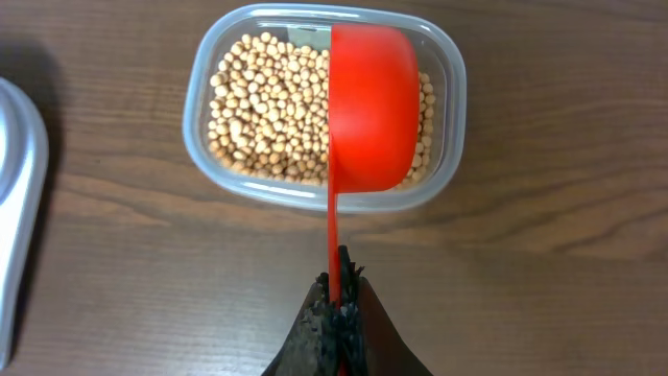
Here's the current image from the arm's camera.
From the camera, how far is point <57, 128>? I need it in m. 0.273 m, roughly.
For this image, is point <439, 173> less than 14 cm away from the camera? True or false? False
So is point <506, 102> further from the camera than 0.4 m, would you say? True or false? False
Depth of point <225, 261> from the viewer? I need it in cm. I'd say 25.1 cm.
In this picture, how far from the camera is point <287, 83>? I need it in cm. Point <287, 83> sits about 22.5 cm away.
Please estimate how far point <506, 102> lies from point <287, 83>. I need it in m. I get 0.174 m.
